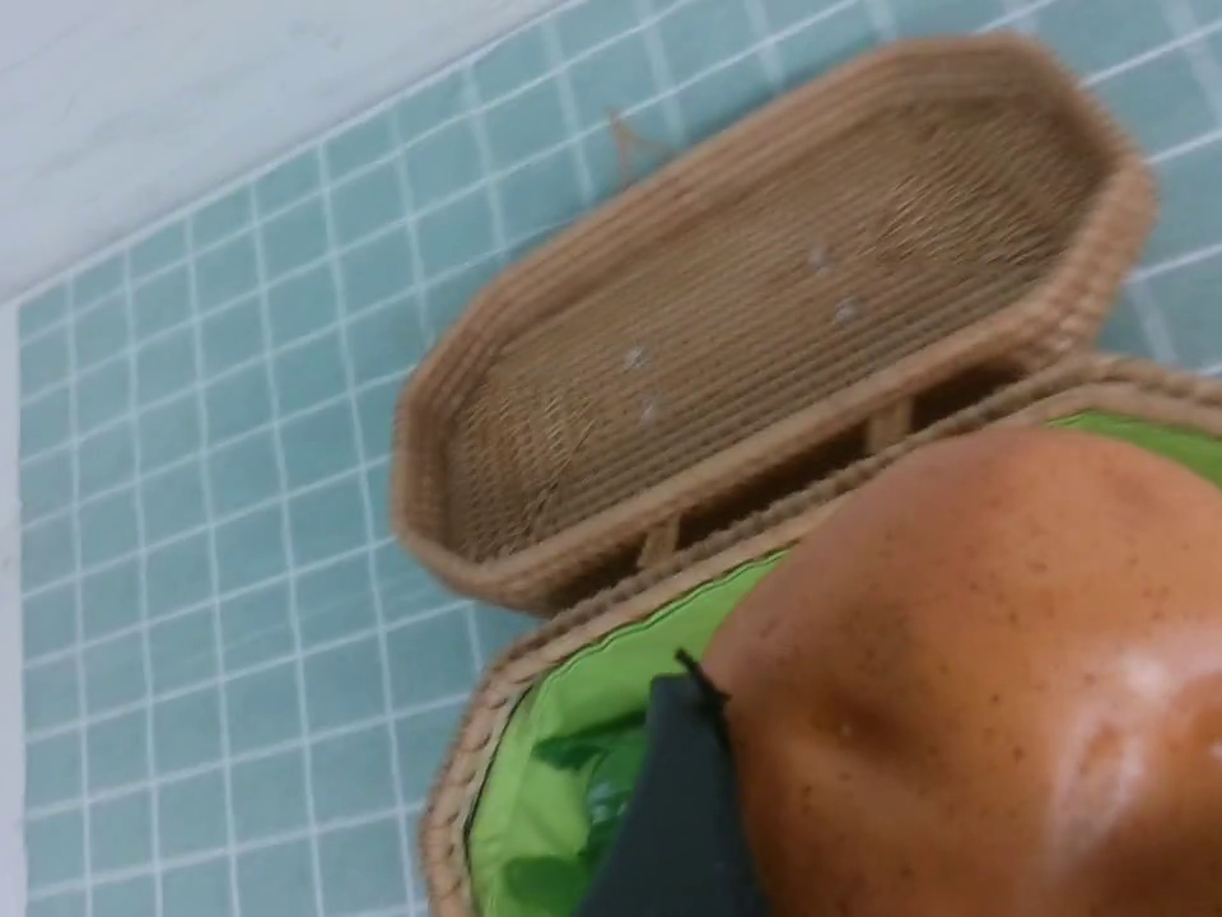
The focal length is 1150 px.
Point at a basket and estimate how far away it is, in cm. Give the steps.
Position in the image: (912, 214)
Opposite edges: (392, 513), (1114, 125)
Span in pixels = sqrt((1114 - 392)^2 + (513 - 125)^2) = 820 px
Real span ≈ 26.9 cm
Depth = focal length * real span / span in pixels = 1150 * 26.9 / 820 = 37.7 cm
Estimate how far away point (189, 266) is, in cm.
63.6
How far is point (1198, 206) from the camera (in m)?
0.40
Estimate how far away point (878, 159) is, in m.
0.42
